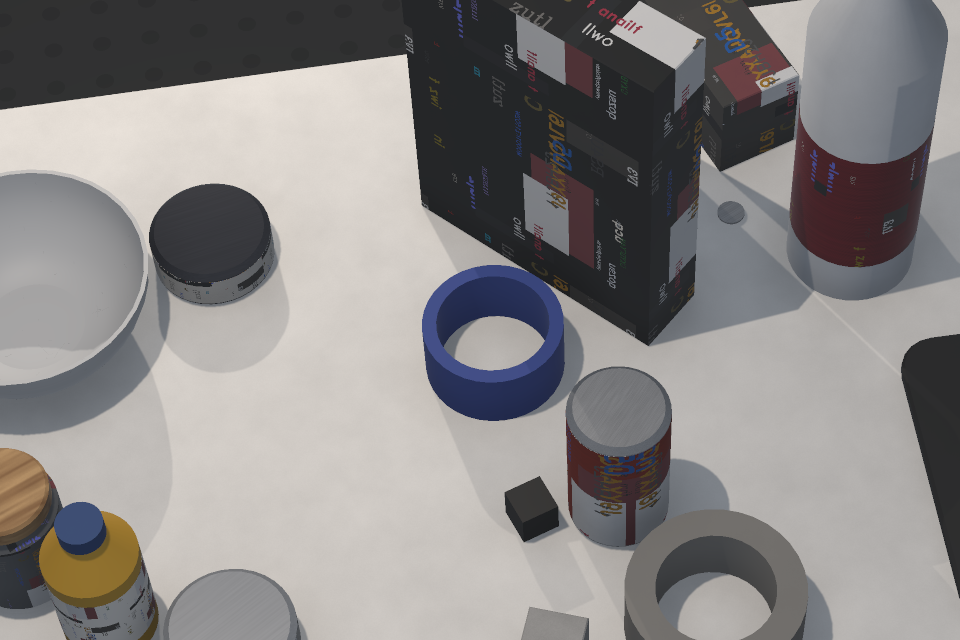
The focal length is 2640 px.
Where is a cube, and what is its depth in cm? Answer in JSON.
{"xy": [531, 509], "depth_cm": 171.0}
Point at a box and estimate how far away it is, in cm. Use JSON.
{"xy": [738, 80], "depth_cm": 184.0}
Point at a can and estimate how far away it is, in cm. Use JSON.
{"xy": [618, 455], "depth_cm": 162.3}
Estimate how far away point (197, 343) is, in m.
1.825
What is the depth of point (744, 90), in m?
1.835
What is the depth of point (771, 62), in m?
1.848
